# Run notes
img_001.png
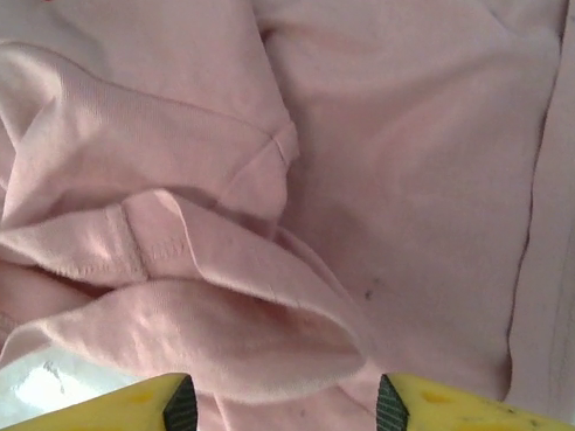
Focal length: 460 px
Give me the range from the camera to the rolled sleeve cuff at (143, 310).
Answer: about 15.3cm
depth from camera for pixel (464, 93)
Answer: about 19.3cm
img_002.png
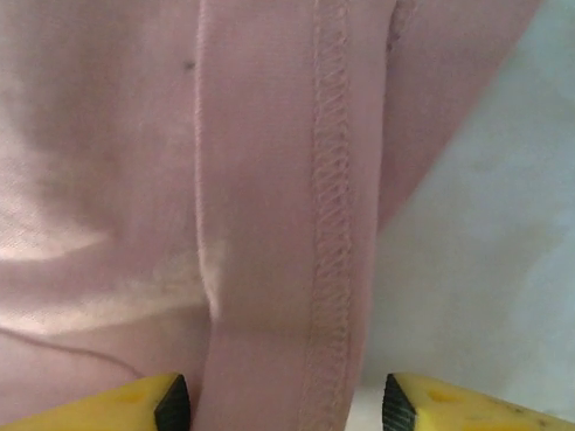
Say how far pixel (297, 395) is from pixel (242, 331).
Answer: about 1.6cm
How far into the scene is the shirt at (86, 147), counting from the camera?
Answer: about 9.5cm
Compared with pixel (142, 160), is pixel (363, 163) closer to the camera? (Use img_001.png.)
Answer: nope
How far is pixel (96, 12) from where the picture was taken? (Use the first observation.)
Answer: about 16.5cm
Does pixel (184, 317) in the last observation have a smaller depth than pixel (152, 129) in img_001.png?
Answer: yep
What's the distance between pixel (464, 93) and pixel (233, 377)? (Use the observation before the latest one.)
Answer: about 14.6cm
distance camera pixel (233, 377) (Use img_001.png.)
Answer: about 14.7cm
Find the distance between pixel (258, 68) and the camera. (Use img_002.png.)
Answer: about 8.7cm
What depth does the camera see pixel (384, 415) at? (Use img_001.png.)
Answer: about 8.9cm
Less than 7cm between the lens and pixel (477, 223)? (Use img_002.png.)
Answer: nope
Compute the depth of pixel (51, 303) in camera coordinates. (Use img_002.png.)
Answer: about 9.8cm
